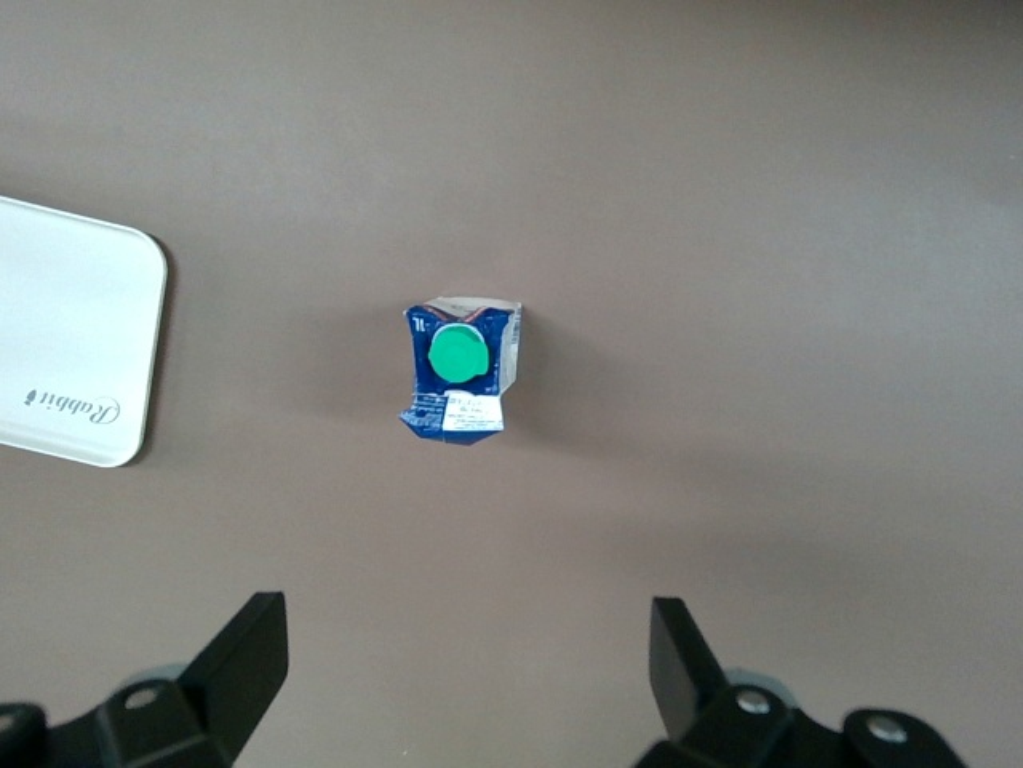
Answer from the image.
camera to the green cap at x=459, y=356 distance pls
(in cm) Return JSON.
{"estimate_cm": 34.4}
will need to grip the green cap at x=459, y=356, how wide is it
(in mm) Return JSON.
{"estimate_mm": 33}
